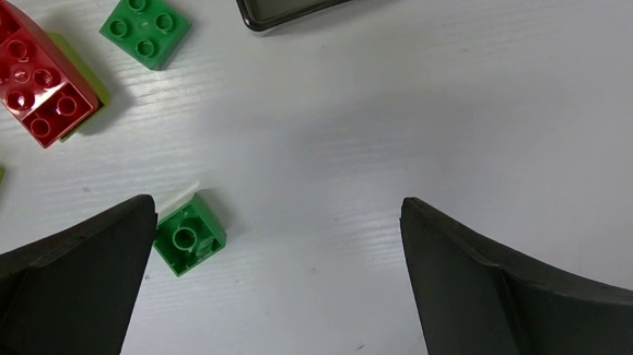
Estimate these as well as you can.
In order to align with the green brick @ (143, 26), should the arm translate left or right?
left
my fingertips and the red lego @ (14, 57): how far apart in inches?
5.5 inches
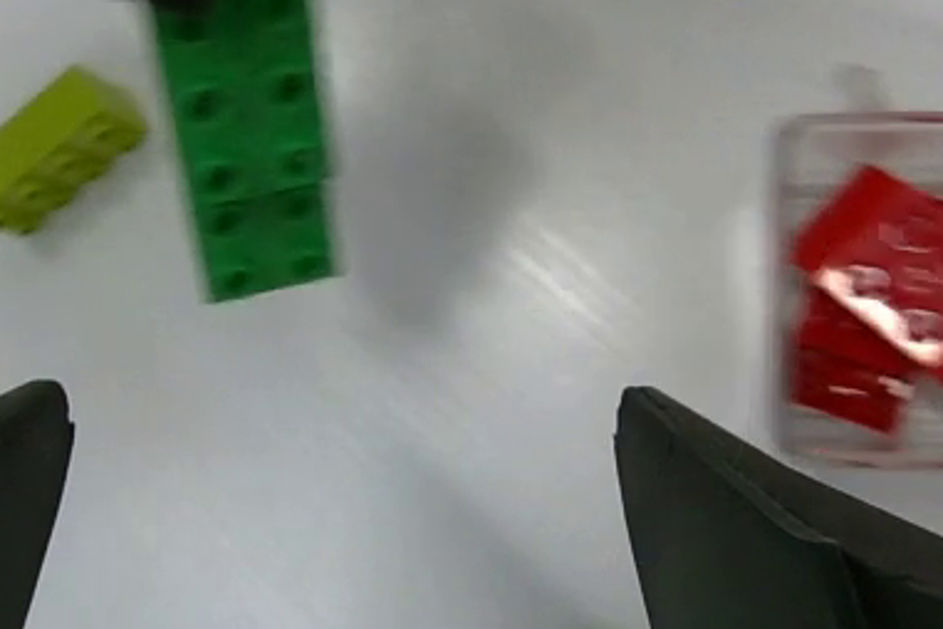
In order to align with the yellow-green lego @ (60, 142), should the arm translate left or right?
left
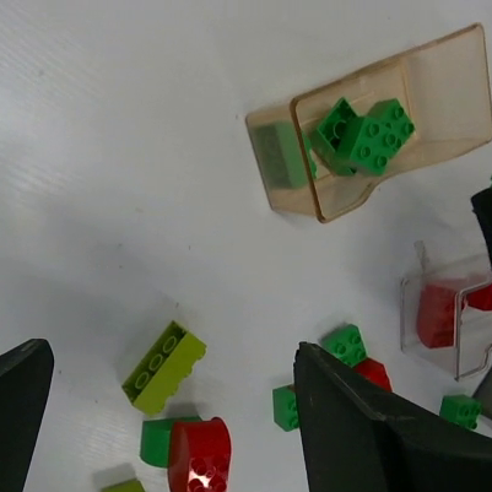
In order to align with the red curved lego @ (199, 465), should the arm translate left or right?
right
